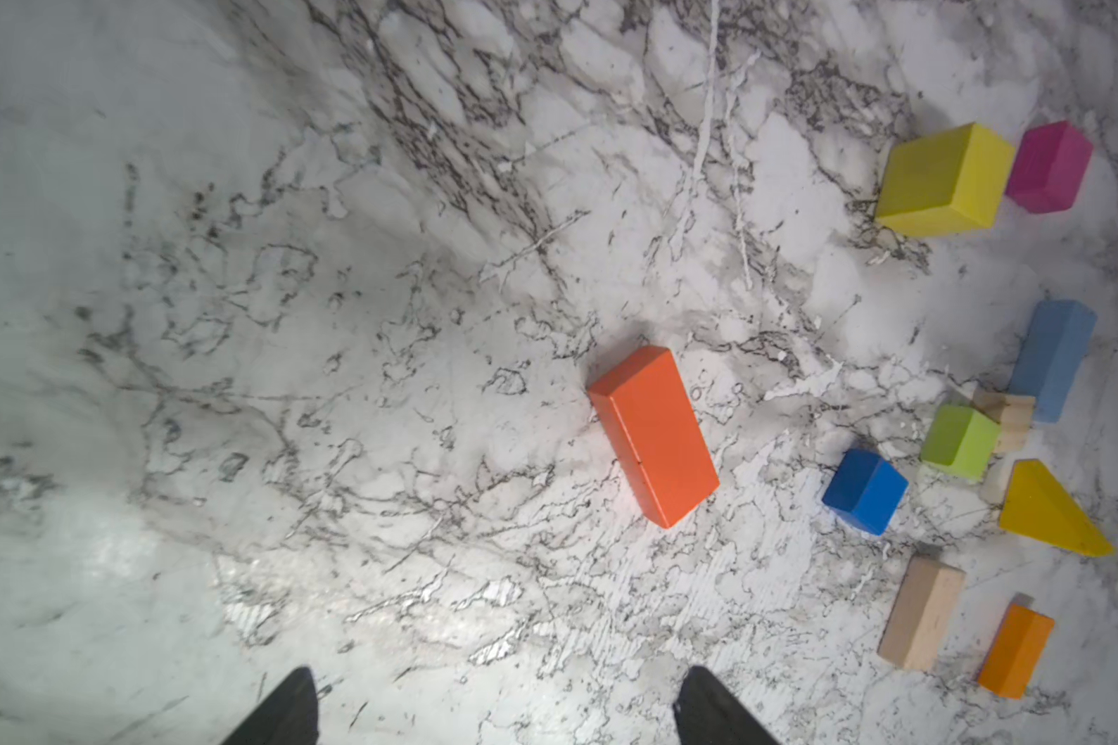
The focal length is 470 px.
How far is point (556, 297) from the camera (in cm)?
16.7
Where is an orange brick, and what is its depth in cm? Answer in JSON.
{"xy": [653, 435], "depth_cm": 17.4}
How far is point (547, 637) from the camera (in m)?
0.193
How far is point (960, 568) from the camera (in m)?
0.294
